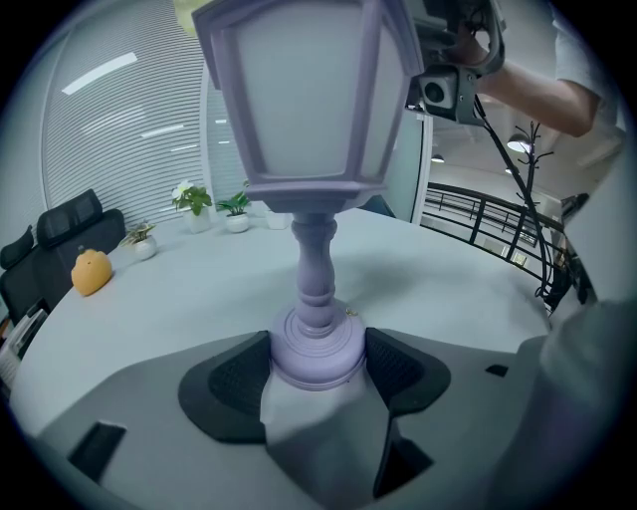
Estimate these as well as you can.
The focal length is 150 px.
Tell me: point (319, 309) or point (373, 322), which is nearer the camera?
point (319, 309)

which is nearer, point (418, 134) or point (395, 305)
point (395, 305)

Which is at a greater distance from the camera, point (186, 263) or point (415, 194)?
point (415, 194)

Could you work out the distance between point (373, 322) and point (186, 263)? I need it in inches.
12.0 in

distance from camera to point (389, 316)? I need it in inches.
5.2 in

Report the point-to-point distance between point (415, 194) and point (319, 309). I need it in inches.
82.3 in

